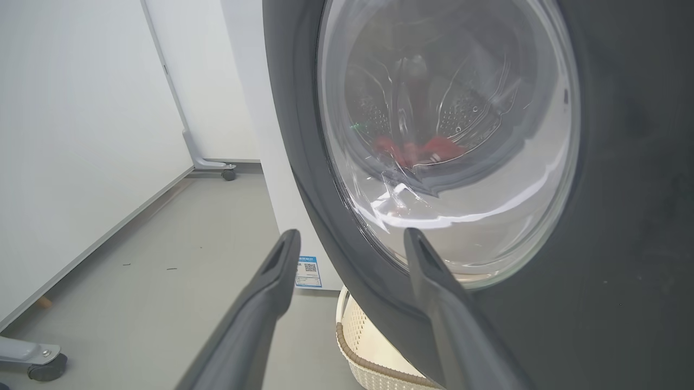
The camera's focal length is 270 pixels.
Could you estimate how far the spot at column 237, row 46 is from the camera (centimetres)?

Somewhere near 35.2 cm.

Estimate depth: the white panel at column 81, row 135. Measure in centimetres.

I'd say 70.3 cm.

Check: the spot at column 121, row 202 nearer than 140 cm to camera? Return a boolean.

True

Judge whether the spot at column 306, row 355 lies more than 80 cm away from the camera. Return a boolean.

False

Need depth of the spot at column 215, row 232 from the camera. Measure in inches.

32.6 in.

